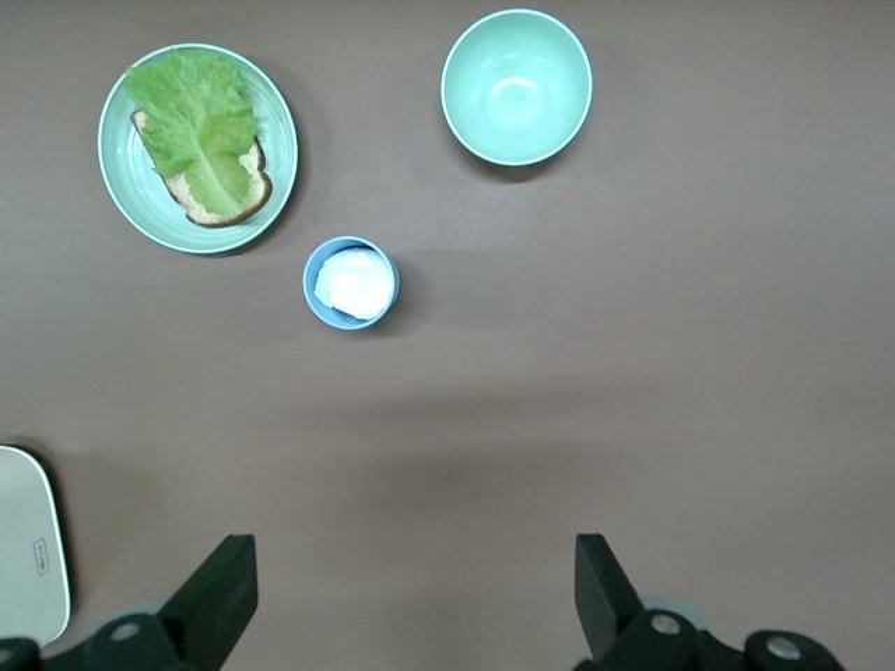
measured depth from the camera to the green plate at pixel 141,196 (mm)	545
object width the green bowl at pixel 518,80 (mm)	134
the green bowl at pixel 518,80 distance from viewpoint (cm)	52.2
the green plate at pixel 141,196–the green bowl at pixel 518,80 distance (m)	0.393
